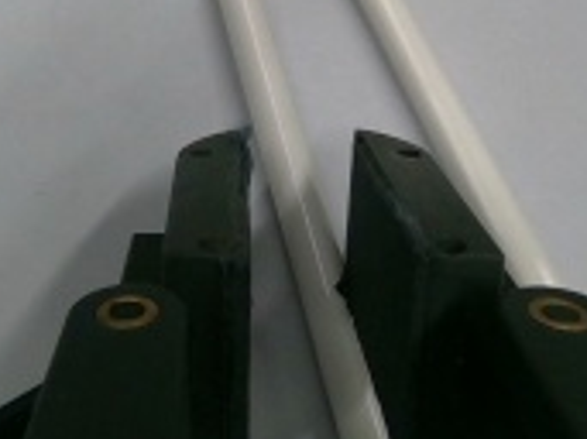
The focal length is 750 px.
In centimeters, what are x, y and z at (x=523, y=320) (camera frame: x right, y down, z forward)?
(2.1, 0.9, 7.1)

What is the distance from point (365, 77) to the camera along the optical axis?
0.129 meters

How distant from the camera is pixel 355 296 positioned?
0.095 metres

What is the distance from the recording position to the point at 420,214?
0.080m

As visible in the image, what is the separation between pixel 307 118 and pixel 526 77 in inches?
1.58

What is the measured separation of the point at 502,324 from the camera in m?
0.071

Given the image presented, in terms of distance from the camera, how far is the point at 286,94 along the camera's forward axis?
0.125 m

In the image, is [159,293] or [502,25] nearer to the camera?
[159,293]

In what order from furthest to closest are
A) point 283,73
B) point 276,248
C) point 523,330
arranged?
point 283,73, point 276,248, point 523,330

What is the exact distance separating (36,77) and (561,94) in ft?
0.297

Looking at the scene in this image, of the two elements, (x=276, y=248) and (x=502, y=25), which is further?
(x=502, y=25)

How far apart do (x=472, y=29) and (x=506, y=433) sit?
0.084 metres

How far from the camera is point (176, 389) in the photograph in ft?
0.195

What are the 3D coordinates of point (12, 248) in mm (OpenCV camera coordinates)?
(-43, 4, 113)

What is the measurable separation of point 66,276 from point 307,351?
0.038 metres

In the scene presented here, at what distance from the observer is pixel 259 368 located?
11.2 centimetres

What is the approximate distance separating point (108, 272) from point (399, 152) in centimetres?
4.9

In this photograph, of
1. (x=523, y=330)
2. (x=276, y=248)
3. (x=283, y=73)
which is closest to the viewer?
(x=523, y=330)

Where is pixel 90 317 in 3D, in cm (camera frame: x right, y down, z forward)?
(-1.8, 0.9, 6.7)

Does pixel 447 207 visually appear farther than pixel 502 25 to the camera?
No

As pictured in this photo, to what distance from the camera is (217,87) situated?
0.125 metres

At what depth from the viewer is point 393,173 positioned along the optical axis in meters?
0.088

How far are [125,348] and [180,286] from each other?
11 mm
